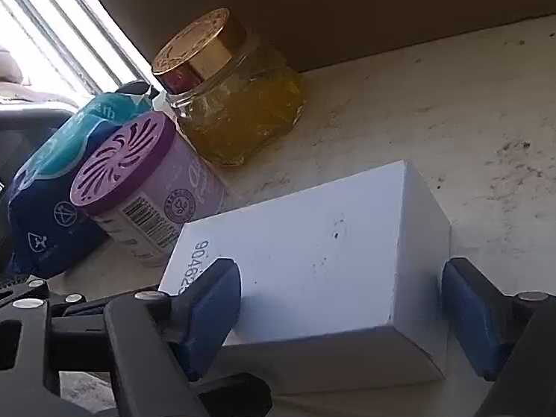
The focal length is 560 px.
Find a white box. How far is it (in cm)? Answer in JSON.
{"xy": [339, 265], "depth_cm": 13.1}
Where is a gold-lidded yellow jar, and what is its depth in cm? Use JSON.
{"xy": [232, 90], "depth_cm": 28.0}
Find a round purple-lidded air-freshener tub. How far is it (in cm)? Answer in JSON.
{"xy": [145, 181], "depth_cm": 24.7}
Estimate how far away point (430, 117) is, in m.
0.25
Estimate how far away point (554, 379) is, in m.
0.07
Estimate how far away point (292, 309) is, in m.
0.13
